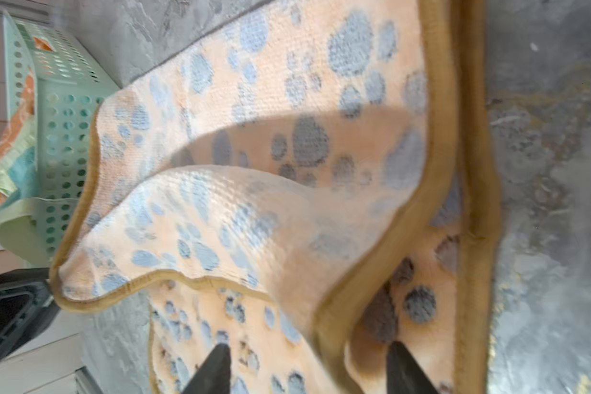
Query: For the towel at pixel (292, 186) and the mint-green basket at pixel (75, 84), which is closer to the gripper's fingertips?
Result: The towel
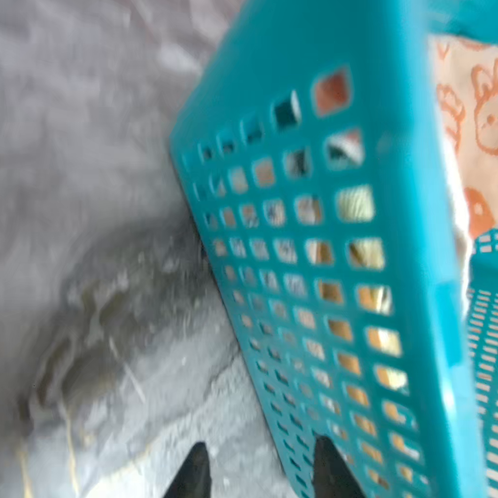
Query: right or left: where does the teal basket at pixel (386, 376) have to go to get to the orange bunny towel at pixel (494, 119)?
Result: Right
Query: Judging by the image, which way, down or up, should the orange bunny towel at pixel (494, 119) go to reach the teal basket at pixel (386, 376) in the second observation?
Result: Down
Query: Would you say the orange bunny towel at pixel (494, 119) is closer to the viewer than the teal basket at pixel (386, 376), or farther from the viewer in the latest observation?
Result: Farther
